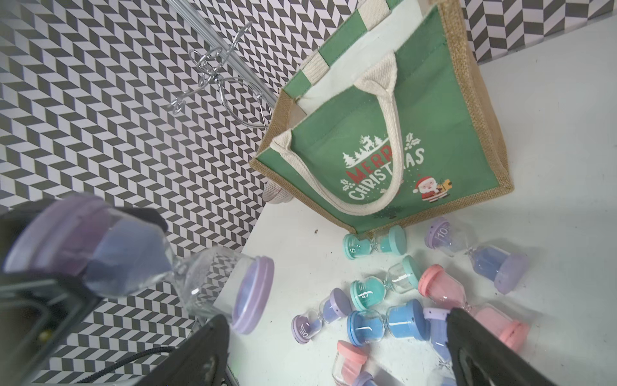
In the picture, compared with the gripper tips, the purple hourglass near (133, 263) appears higher.
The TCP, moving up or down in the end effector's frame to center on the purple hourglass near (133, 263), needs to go 24mm up.
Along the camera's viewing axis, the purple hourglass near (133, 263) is 93mm out.
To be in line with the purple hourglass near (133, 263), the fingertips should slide 88mm to the left.
